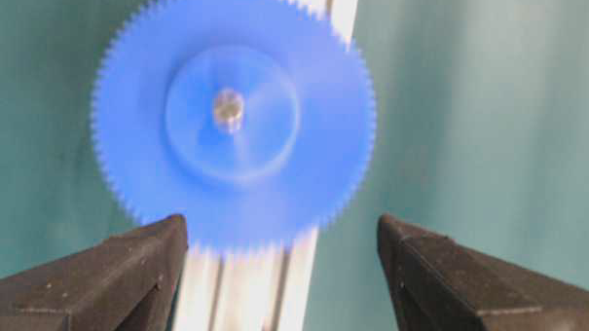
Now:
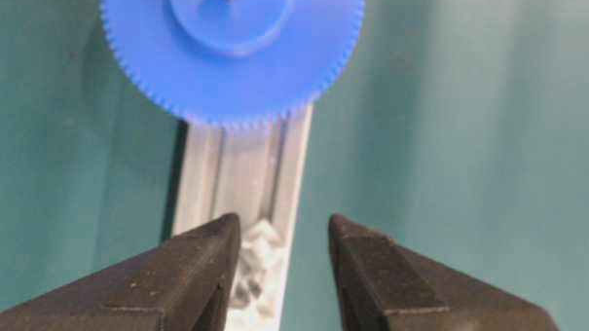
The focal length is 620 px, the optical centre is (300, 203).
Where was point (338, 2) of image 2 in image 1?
[352, 127]
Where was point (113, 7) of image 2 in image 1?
[105, 131]
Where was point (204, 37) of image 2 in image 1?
[204, 168]
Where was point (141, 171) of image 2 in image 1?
hidden
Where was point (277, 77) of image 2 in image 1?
[285, 206]
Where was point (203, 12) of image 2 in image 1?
[203, 141]
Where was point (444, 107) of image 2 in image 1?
[466, 218]
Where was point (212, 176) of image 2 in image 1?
[214, 297]
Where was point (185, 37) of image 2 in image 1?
[183, 163]
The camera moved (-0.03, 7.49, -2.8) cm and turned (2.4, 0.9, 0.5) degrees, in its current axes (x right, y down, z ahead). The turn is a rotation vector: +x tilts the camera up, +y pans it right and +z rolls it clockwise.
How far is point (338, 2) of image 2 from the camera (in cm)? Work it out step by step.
Same point in image 1: (352, 127)
Lens distortion: small
Corrected for the turn = (352, 127) rotated by (-2.4, -0.9, -0.5) degrees = (341, 153)
Shift in y = 153 − 2 = 151 px
Pixels from centre = 153 − 203 = -50 px
Depth = (focal length × move down − pixels from centre × move ahead) / shift = (620 × 7.49 − (-50) × (-2.8)) / 151 = (4643.8 − 140) / 151 = 4503.8 / 151 = 29.8 cm
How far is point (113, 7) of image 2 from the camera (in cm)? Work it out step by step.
Same point in image 1: (105, 131)
Lens distortion: small
Corrected for the turn = (105, 131) rotated by (-2.4, -0.9, -0.5) degrees = (95, 159)
Shift in y = 159 − 7 = 152 px
Pixels from centre = 159 − 203 = -44 px
Depth = (focal length × move down − pixels from centre × move ahead) / shift = (620 × 7.49 − (-44) × (-2.8)) / 152 = (4643.8 − 123.2) / 152 = 4520.6 / 152 = 29.7 cm
